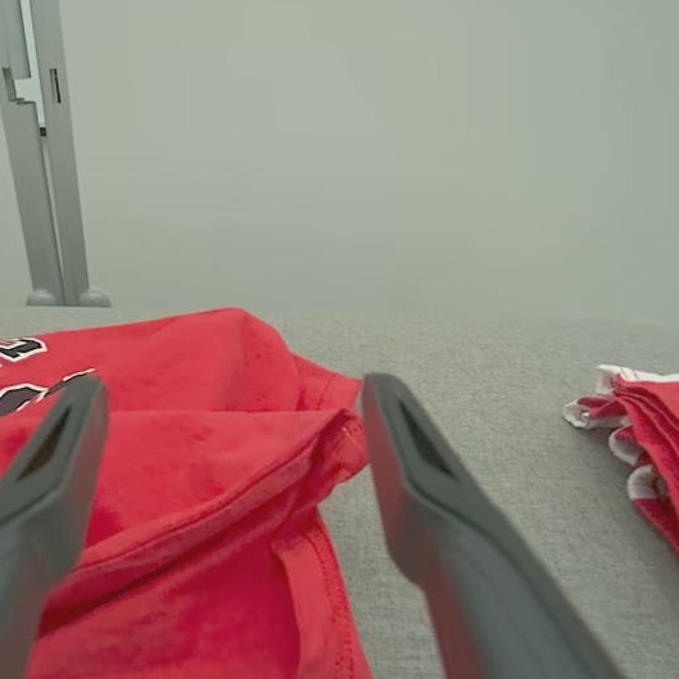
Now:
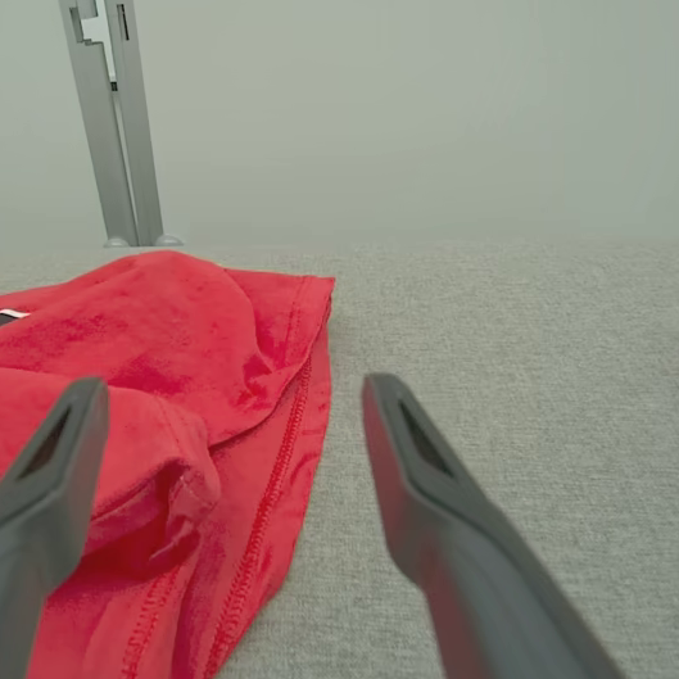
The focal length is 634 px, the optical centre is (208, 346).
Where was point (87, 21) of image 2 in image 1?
[20, 81]
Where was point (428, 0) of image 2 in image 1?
[342, 86]
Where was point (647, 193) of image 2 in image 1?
[541, 271]
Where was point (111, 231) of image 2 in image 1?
[36, 284]
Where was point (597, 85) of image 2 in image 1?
[495, 171]
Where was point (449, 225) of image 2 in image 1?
[362, 292]
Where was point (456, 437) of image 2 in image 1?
[326, 512]
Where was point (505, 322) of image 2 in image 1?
hidden
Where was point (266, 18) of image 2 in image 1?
[193, 91]
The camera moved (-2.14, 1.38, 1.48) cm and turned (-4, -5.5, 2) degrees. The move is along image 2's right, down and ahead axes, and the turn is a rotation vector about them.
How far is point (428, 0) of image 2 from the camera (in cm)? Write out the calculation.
Same point in image 1: (342, 86)
Lens distortion: small
With the camera's turn undone = (342, 86) rotated by (4, 5.5, -2) degrees = (402, 19)
Parallax in x = 402 - 428 = -26 px
Pixels from centre = 402 - 208 = 194 px
Depth = (focal length · move right - pixels from centre · move ahead) / parallax = (634 · (-2.14) - 194 · 1.48) / (-26) = (-1356.76 - 287.12) / (-26) = -1643.88 / (-26) = 63.2 cm
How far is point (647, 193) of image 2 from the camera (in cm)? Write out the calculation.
Same point in image 1: (541, 271)
Lens distortion: too large to triangulate
Depth ≈ 70.1 cm
